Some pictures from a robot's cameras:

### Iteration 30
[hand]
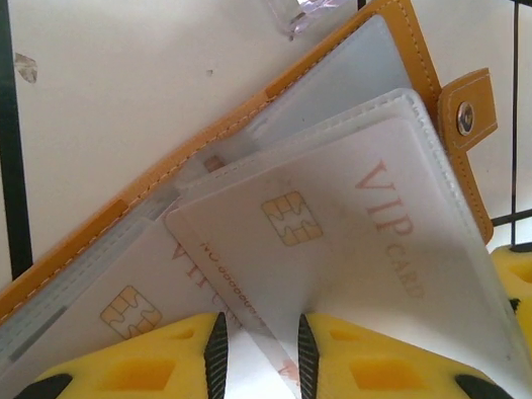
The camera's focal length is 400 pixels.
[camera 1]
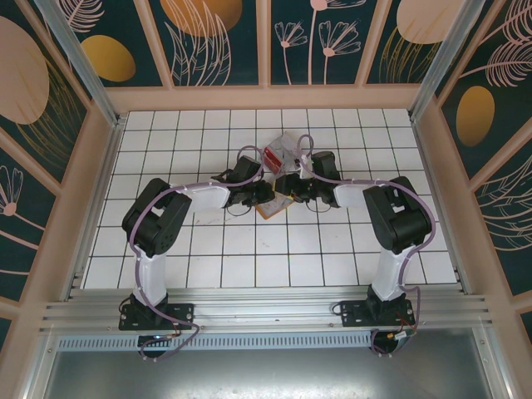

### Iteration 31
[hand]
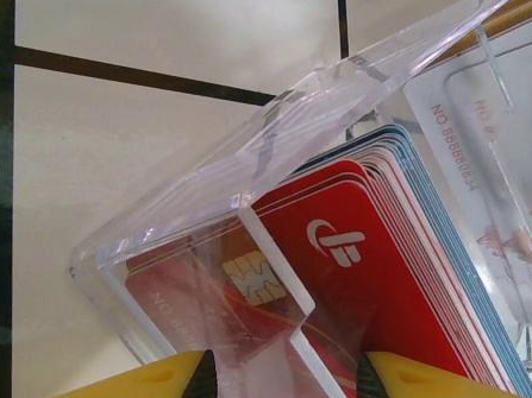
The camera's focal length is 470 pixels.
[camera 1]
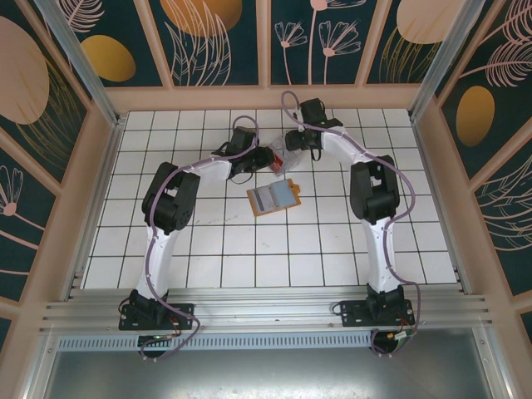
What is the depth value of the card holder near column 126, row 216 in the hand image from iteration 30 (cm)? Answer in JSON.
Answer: {"result_cm": 8.9}
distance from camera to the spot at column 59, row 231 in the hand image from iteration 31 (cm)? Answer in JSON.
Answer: {"result_cm": 10.0}
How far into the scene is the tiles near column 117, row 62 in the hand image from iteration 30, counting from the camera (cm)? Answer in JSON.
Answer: {"result_cm": 8.6}
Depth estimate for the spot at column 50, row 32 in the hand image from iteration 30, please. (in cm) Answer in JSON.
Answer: {"result_cm": 7.9}
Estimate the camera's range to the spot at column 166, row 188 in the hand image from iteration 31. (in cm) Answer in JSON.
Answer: {"result_cm": 11.5}
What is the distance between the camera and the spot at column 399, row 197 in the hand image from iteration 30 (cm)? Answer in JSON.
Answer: {"result_cm": 6.8}
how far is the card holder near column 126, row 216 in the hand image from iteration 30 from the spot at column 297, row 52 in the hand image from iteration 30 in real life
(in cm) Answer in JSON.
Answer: {"result_cm": 6.6}
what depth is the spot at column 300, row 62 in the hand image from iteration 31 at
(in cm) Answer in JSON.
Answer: {"result_cm": 14.5}
